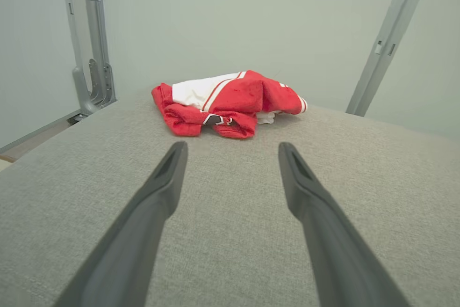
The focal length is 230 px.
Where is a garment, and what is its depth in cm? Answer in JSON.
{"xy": [227, 102], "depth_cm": 32.0}
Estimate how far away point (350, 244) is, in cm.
6.4
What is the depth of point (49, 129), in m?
0.756
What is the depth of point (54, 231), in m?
0.192
